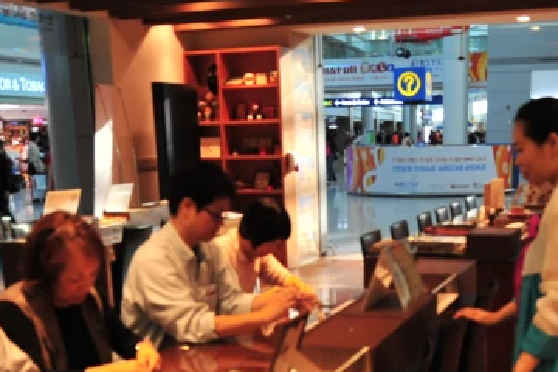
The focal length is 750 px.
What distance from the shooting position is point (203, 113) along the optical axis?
863cm

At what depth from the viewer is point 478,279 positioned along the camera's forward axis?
4.66 metres

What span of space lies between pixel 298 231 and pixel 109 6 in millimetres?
3124

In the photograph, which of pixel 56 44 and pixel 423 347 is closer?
pixel 423 347

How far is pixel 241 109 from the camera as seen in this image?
859cm

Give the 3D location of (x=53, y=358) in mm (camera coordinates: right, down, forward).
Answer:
(-680, 527, 2317)

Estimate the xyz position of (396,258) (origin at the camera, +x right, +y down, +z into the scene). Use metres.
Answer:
(0.40, 0.24, 2.52)

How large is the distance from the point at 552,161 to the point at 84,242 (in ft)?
4.71

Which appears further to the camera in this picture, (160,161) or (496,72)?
(496,72)

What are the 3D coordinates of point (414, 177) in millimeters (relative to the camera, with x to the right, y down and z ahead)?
(2742, -166, 15124)

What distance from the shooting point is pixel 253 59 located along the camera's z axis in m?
8.75

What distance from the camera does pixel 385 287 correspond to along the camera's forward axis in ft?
8.61

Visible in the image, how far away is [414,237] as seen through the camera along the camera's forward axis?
17.8ft

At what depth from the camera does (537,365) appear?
2.22m

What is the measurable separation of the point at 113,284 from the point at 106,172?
1.06 m

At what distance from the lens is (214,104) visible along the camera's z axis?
861cm

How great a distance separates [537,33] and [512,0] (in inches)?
442

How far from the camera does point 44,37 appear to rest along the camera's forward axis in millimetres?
7932

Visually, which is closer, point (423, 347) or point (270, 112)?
point (423, 347)

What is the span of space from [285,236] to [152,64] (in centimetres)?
540

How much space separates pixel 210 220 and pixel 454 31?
13.9 metres

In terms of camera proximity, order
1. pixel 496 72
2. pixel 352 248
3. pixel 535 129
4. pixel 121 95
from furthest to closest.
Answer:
1. pixel 496 72
2. pixel 352 248
3. pixel 121 95
4. pixel 535 129

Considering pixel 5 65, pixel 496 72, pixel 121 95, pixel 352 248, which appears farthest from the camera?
pixel 496 72
